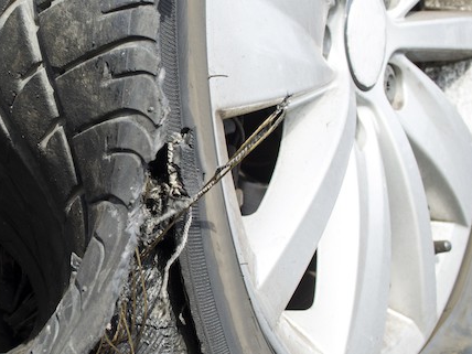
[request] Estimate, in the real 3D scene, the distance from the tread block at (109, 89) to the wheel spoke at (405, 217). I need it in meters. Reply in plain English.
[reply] About 0.320 metres apart.
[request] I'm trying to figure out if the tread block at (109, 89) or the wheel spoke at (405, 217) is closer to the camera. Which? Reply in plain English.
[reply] The tread block is in front.
